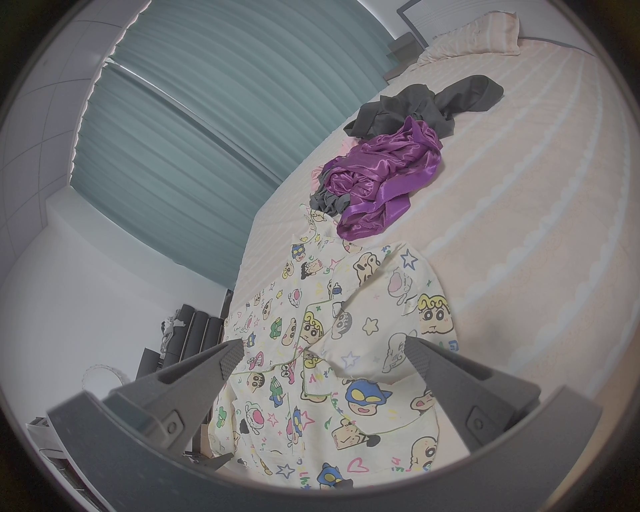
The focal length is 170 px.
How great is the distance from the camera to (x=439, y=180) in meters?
0.232

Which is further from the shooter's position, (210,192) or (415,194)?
(210,192)

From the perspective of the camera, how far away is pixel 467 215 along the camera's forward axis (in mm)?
174

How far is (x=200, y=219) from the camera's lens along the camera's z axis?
1.602 m

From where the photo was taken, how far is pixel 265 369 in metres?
0.289

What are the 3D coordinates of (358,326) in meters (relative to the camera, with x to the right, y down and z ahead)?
(0.050, 0.091, 0.212)

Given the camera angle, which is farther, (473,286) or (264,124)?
(264,124)

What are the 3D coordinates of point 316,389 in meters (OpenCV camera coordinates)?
(-0.005, 0.162, 0.178)

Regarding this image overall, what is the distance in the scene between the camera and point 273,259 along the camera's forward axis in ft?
1.792

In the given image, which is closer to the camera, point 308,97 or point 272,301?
point 272,301

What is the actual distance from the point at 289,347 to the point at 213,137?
1.690 meters

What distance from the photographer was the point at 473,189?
17.9cm

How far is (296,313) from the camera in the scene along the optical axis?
0.313 m

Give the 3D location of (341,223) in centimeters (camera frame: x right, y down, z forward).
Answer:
(4.1, -6.2, 31.7)

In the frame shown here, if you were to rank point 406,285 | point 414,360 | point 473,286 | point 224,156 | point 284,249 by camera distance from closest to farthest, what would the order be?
1. point 414,360
2. point 473,286
3. point 406,285
4. point 284,249
5. point 224,156

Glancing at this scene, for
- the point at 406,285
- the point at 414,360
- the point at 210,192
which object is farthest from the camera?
the point at 210,192

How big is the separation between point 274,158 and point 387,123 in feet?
4.367

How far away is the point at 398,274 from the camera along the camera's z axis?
0.206 meters

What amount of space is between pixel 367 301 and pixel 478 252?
0.148 meters

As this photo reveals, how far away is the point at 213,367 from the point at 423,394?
6.01 inches

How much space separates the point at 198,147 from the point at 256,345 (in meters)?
1.689

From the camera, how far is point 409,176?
260mm

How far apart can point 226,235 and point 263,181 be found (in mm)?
759
